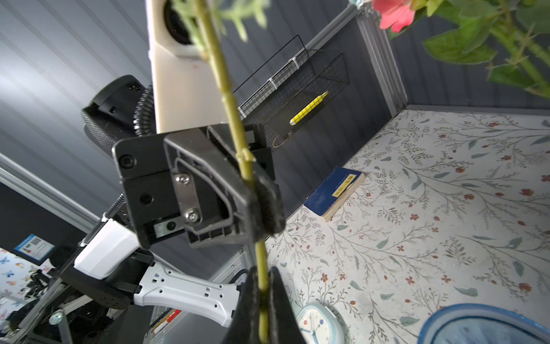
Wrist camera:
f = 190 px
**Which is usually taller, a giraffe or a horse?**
A giraffe.

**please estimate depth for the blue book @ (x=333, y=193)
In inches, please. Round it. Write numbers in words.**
twenty-five inches

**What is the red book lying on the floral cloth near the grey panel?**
The book lying there is blue, not red.

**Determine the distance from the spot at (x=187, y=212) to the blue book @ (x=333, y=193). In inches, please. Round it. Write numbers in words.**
twenty-three inches

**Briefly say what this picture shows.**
A robot gripper is around a green plant stem in front of a table with a floral cover, with grey panels behind it.

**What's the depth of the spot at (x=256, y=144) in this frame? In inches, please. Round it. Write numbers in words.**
six inches

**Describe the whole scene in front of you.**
A green stem runs down through the view beside a black and white robot arm, with a pink flower and leaves at the top right. Below is a surface with a white floral pattern, holding a blue book, a small round clock-like object and part of a blue round item. Dark grey panels stand behind, with a wire rack and a yellow pen-like object against them.

